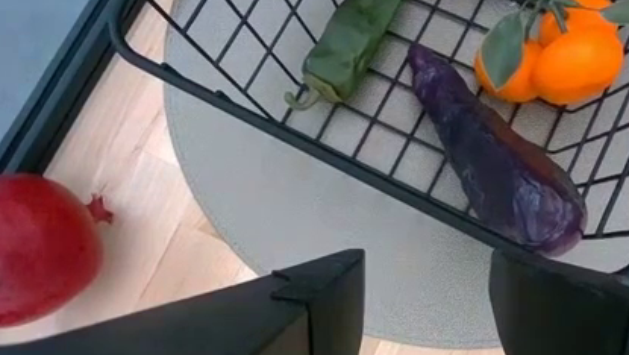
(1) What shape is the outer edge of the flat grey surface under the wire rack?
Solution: Round, like a circle
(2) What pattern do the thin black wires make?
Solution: A criss-cross grid
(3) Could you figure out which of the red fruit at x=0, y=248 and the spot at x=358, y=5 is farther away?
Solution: The spot at x=358, y=5
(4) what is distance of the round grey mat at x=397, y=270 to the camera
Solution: 0.286 m
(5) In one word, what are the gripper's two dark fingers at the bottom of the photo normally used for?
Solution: Grasping
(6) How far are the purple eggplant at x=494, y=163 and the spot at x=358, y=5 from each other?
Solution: 0.141 m
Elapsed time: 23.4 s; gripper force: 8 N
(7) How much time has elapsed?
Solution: The elapsed time is 23.4 s.
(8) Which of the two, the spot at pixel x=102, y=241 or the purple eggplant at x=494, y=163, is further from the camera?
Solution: The spot at pixel x=102, y=241
